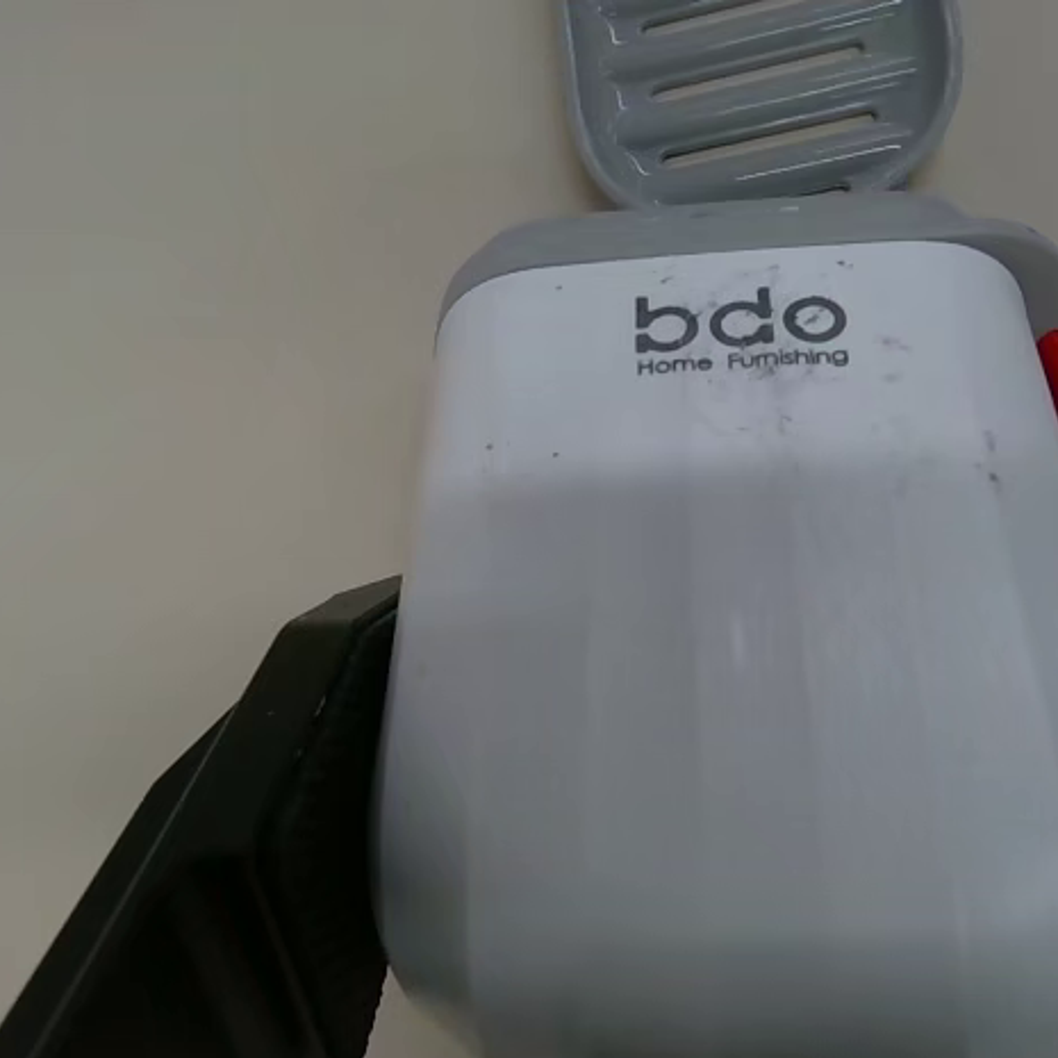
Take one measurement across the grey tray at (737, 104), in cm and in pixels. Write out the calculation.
Physical span ≈ 5.6 cm
Endpoints: (569, 104), (954, 104)
Apparent span = 954 - 569 = 385 px
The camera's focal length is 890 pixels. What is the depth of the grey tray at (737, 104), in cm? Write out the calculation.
Distance = focal length · physical span / apparent span = 890 · 5.6 / 385 = 12.9 cm
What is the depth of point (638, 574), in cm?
6.9
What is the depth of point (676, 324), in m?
0.08
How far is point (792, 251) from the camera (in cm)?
8.3
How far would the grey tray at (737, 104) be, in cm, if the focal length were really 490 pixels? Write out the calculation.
Distance = focal length · physical span / apparent span = 490 · 5.6 / 385 = 7.1 cm
